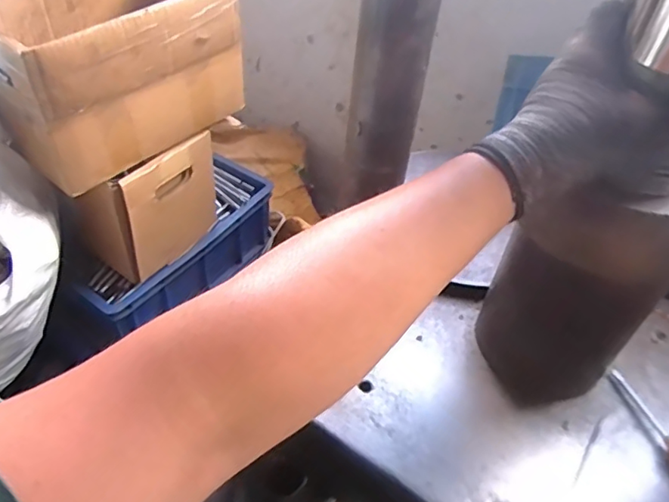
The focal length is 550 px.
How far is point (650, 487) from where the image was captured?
533mm

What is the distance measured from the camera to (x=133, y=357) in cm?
24.3

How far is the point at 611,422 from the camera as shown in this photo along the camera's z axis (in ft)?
1.887

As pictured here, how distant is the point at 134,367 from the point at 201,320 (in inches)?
1.42

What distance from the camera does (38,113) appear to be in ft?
1.921

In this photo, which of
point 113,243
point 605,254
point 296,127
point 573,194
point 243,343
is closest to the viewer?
point 243,343

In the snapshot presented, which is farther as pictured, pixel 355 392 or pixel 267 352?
pixel 355 392

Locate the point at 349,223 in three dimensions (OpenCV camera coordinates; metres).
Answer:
(0.007, -0.016, 0.318)

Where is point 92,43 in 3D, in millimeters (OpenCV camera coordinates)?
(-269, -230, 570)

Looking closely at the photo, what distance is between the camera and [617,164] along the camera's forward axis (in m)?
0.378

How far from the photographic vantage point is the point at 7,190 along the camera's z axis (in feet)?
2.278

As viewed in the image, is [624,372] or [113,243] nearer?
[624,372]

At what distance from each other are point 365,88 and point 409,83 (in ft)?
0.122

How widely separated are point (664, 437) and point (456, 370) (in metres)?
0.191

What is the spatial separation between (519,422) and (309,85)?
0.931 metres

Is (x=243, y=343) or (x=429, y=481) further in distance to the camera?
(x=429, y=481)

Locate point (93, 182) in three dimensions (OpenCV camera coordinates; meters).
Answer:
(-0.316, -0.089, 0.682)

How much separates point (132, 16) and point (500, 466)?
1.998ft

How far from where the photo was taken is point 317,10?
115.5 centimetres

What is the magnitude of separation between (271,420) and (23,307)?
0.501 metres

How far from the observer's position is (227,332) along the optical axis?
251mm

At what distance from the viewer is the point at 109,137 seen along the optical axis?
661mm

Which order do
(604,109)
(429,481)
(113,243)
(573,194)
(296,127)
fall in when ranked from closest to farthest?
(604,109) → (573,194) → (429,481) → (113,243) → (296,127)
